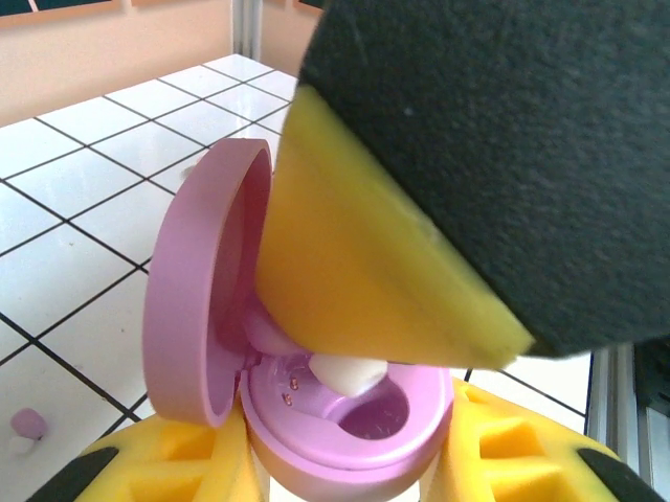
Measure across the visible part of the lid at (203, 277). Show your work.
Real span ~ 4.7 cm
Endpoints: (185, 420), (221, 140)
Span in the image = sqrt((221 - 185)**2 + (420 - 140)**2) = 282 px
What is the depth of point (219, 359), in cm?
7.3
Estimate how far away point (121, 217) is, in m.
0.42
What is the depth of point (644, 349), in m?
0.40
